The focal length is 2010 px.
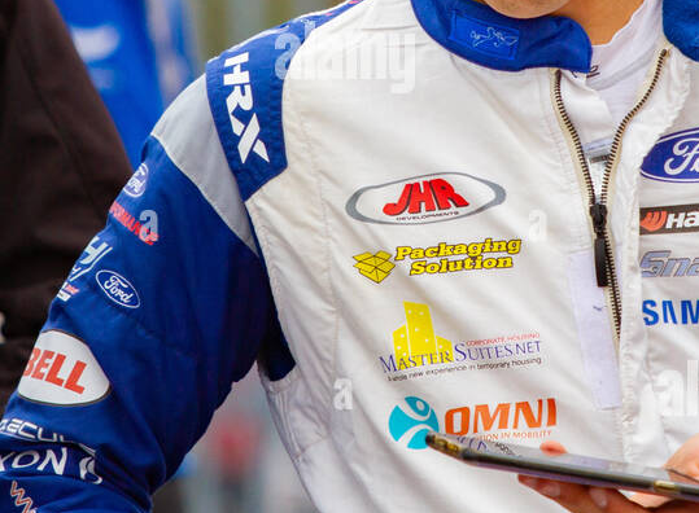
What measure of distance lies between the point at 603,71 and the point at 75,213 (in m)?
0.95

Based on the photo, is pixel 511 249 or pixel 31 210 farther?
pixel 31 210

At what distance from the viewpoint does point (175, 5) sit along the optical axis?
14.3 feet

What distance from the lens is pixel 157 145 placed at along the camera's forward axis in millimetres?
2564

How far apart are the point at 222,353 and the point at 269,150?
266 mm

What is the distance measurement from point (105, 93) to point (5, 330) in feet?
2.94

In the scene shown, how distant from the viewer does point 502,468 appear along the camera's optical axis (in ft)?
6.85

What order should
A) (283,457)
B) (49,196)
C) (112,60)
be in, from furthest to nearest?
(283,457) > (112,60) > (49,196)

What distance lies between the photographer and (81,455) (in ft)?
8.16

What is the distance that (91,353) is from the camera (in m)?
2.49

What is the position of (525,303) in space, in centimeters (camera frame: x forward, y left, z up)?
(243, -21, -6)

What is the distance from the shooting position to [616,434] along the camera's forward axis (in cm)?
240

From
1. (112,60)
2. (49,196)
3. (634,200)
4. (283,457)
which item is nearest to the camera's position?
(634,200)

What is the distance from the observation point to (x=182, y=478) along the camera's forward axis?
485 centimetres

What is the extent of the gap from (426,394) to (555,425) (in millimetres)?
163

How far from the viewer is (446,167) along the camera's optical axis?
8.11ft

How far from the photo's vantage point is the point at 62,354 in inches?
98.4

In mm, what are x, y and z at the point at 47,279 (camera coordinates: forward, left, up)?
(3065, 460, -34)

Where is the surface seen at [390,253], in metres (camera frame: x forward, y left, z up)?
(2.48, -0.05, 0.00)

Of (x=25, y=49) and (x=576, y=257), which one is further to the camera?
(x=25, y=49)

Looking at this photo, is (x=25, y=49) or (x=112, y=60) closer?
(x=25, y=49)

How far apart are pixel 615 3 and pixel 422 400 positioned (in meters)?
0.56

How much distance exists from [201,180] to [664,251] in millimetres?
579
